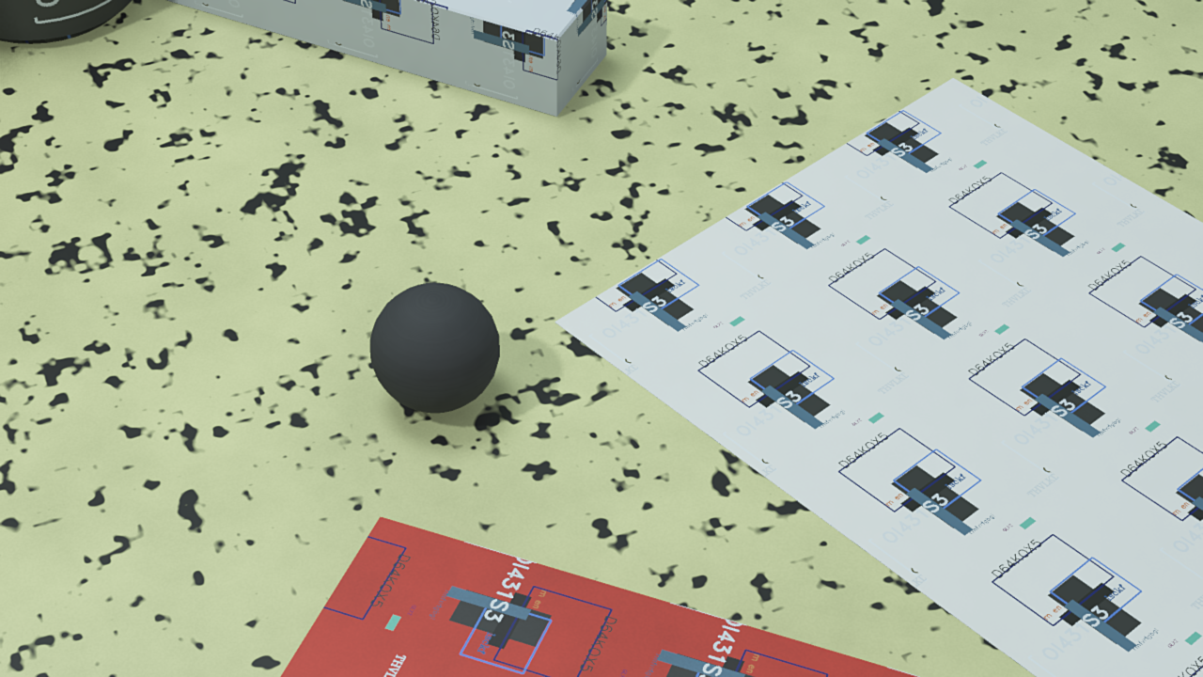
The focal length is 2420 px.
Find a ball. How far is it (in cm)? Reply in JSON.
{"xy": [434, 348], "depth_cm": 77.3}
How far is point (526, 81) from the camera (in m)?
0.916
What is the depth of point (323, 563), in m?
0.753
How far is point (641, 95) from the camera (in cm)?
93.3
